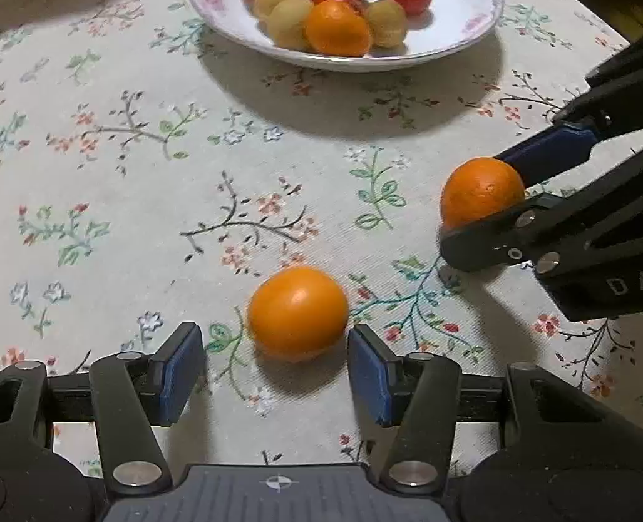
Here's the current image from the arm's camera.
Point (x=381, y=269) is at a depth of 185 mm.
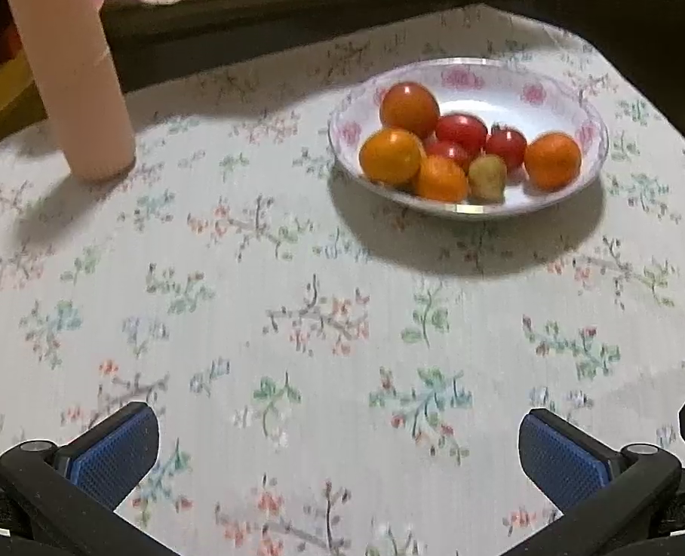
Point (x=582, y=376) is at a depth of 253 mm.
